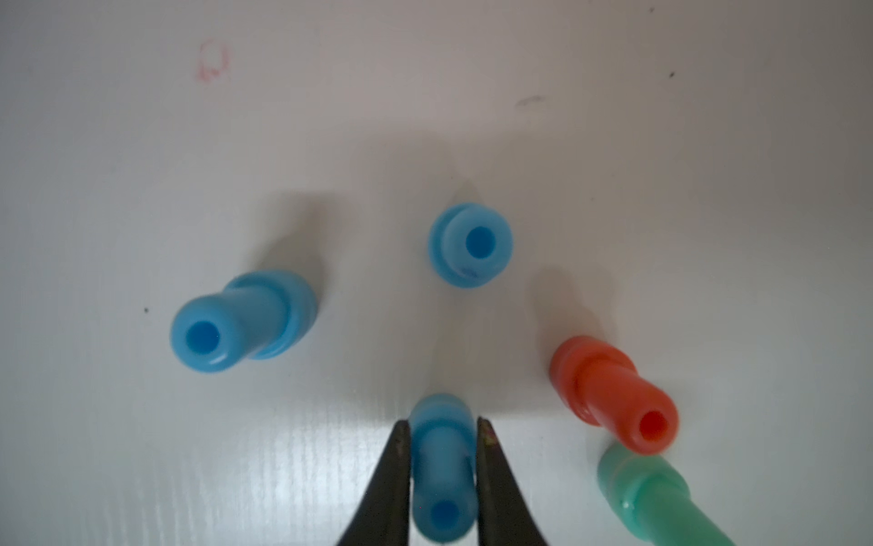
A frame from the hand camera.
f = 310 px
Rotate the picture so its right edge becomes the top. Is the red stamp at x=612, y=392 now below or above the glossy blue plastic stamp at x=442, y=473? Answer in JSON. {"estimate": "above"}
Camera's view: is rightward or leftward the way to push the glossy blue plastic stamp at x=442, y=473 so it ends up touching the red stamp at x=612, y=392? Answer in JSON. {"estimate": "rightward"}
